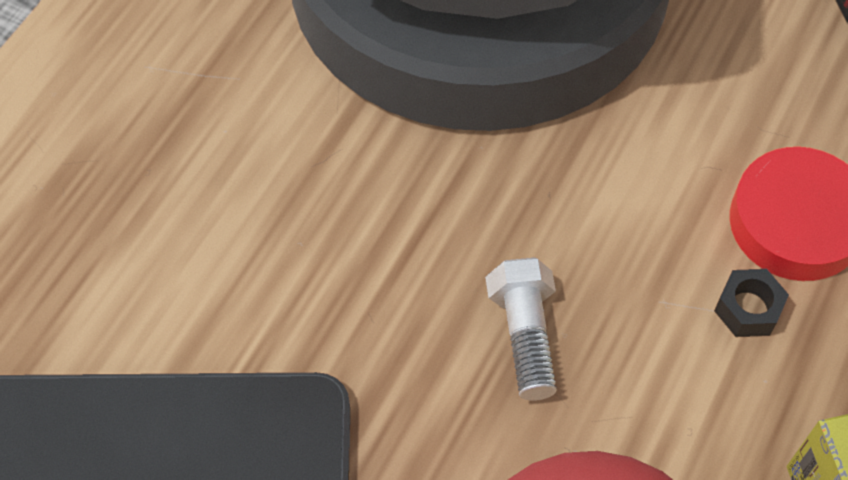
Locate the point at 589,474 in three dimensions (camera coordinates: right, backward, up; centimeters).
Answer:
(4.2, -33.7, -6.0)

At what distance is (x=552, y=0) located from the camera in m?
0.409

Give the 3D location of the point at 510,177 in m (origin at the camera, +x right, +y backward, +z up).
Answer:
(0.030, -0.453, 0.021)

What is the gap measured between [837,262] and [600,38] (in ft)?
0.347

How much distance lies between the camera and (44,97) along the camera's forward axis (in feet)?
1.541

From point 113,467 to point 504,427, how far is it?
0.391 feet

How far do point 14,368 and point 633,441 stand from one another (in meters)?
0.196

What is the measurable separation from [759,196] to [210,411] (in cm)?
19.0

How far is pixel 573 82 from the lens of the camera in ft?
1.455

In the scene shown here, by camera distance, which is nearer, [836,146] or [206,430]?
[206,430]

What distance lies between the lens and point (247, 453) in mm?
397

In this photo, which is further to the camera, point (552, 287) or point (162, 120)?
point (162, 120)

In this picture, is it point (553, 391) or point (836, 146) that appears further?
point (836, 146)

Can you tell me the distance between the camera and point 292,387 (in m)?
0.407

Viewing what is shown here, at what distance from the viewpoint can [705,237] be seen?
1.446ft

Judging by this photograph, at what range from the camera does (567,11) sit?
44.3cm

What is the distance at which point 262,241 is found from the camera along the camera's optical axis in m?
0.441
